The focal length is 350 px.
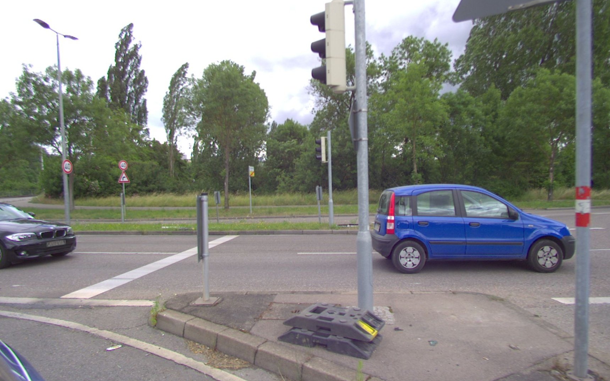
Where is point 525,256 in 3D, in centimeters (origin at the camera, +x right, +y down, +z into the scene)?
(369, 107, 597)

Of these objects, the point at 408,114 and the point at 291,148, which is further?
the point at 291,148

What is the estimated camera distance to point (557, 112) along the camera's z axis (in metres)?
23.5

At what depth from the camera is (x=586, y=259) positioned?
7124 mm

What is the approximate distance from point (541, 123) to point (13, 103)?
3636 cm

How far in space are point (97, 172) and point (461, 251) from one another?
4069cm

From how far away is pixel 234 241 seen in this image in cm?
1113

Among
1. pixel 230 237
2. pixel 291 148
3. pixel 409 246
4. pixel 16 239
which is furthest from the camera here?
pixel 291 148

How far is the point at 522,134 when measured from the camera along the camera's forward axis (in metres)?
24.6

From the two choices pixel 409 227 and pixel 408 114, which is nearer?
pixel 409 227

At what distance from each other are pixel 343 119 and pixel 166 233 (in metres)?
26.1

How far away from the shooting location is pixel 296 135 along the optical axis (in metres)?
48.9

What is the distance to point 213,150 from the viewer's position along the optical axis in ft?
169

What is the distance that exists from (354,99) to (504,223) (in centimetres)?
399

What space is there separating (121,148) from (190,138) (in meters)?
5.83

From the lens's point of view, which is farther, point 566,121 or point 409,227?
point 566,121

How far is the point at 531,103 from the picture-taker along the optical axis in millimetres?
24237

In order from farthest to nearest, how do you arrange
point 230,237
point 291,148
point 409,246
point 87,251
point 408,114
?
point 291,148
point 408,114
point 230,237
point 87,251
point 409,246

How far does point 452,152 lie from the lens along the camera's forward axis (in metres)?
31.0

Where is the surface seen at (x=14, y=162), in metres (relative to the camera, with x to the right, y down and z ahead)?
(-25.60, -2.37, 30.88)

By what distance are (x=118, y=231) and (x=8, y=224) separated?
5.97 m

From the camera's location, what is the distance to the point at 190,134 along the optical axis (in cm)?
2326

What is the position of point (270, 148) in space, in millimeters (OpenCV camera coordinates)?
(-4494, -5300, 45910)
